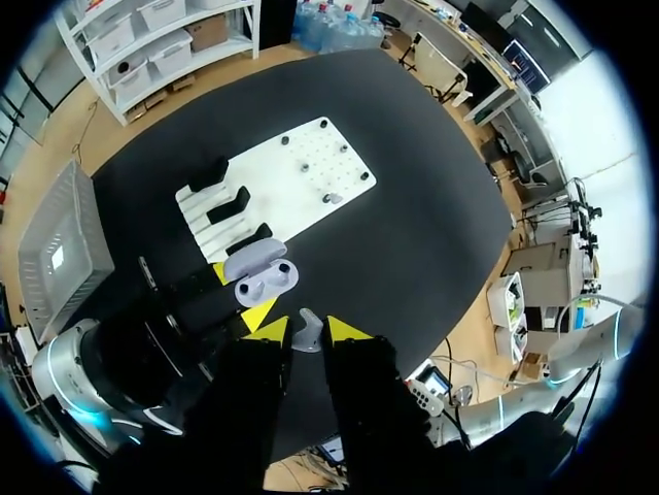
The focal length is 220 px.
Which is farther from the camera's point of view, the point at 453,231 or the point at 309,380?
the point at 453,231

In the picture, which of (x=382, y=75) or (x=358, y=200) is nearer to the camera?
(x=358, y=200)

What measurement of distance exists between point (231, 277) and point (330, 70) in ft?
1.61

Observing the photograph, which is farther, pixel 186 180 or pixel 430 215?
pixel 430 215

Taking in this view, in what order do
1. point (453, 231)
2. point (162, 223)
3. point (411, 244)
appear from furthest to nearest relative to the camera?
point (453, 231) → point (411, 244) → point (162, 223)

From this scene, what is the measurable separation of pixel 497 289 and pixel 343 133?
1.56 m

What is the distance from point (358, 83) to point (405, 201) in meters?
0.30

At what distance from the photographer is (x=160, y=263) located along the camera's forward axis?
0.27 meters

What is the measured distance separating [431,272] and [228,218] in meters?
0.35

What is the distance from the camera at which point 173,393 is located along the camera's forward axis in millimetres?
232

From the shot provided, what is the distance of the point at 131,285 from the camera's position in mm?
250

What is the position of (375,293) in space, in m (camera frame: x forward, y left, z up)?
(0.329, -0.093, -0.083)

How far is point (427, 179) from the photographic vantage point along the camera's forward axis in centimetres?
38.6

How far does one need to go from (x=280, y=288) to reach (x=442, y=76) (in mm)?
1624

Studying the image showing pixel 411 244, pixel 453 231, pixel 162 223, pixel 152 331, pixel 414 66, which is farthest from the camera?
pixel 414 66

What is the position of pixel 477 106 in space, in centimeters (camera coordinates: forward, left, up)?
(129.8, -147.8, 123.2)

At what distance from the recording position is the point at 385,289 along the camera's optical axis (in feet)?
1.09

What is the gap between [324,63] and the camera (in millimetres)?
390

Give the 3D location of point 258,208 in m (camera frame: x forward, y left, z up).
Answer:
(0.307, 0.083, 0.046)

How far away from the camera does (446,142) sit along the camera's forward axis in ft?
1.39

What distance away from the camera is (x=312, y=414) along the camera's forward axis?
0.28m

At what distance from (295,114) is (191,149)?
195 millimetres

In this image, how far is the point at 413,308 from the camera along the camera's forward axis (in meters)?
0.34
